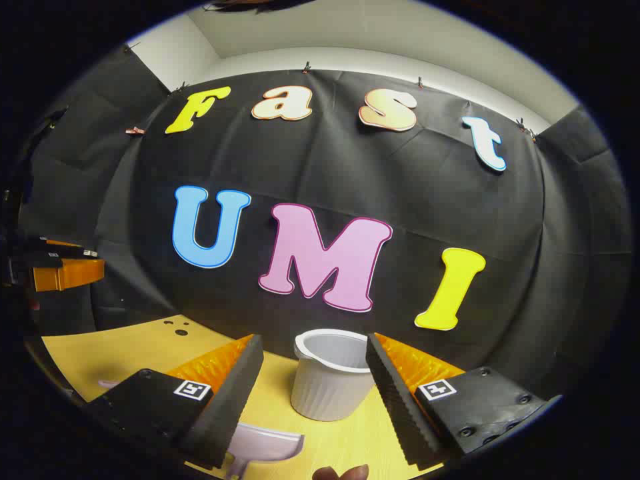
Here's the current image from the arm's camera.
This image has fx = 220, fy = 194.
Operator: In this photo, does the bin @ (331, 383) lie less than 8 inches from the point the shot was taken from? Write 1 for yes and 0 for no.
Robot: 0
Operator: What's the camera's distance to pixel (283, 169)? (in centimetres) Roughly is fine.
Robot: ~69 centimetres.
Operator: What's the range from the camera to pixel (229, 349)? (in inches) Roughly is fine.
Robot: ~5 inches.
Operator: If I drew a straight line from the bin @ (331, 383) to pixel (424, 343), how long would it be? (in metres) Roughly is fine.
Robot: ~0.45 metres.
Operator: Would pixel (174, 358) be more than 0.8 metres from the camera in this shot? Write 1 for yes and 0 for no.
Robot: 0
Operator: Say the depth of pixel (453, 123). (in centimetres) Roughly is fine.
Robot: ~58 centimetres.
